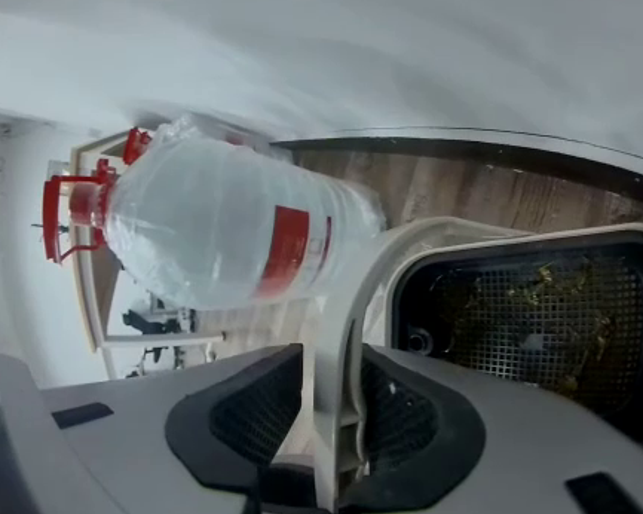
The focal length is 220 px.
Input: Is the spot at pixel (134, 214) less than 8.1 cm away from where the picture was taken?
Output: no
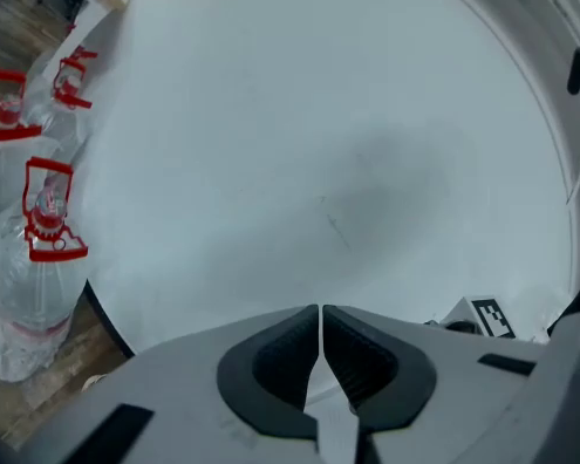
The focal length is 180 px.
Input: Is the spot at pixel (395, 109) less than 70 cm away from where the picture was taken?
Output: yes
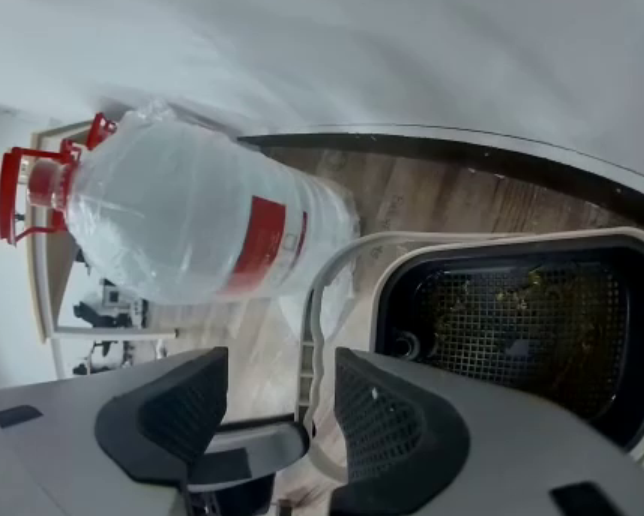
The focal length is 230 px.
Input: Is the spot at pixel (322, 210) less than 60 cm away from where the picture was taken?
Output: yes
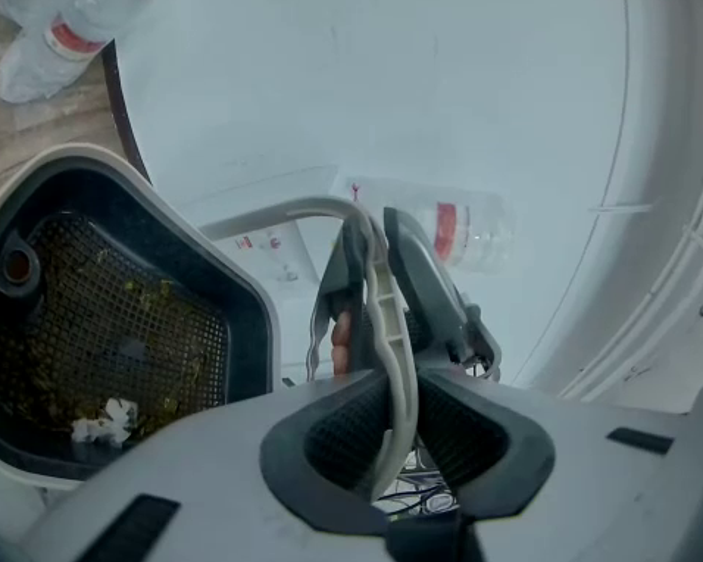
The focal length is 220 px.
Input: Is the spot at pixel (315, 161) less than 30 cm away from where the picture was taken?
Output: no
